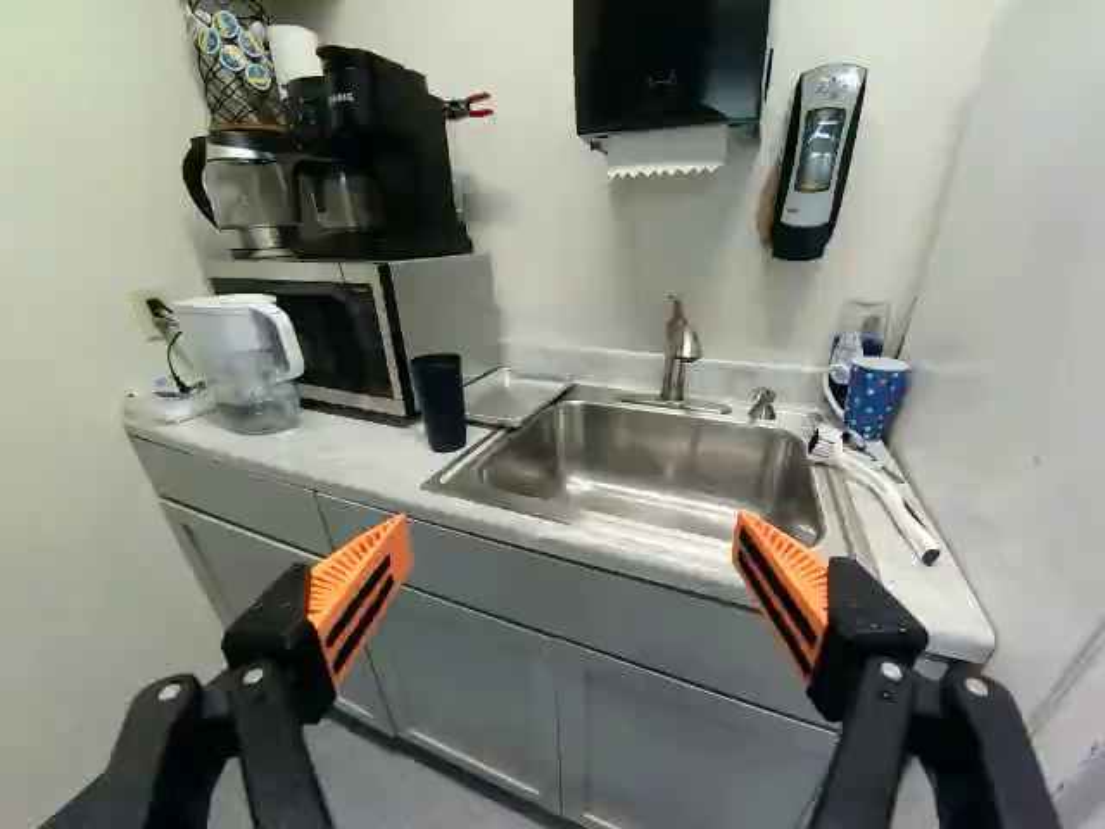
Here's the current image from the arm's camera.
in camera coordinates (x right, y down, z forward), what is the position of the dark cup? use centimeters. (-23.2, -5.5, 74.6)
